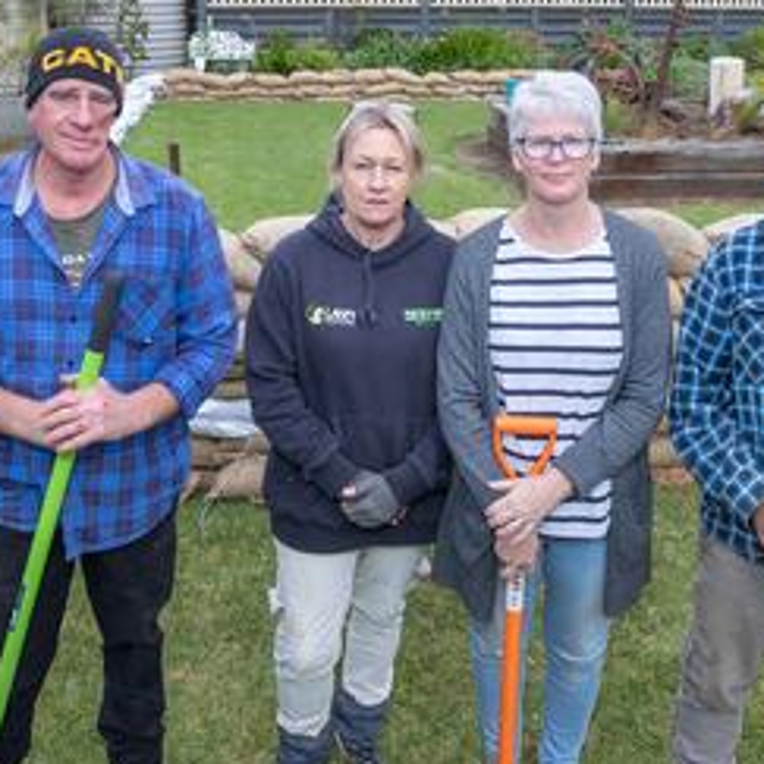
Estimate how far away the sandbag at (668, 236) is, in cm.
452.0
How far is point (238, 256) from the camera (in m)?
4.32
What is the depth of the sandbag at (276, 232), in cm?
435.9
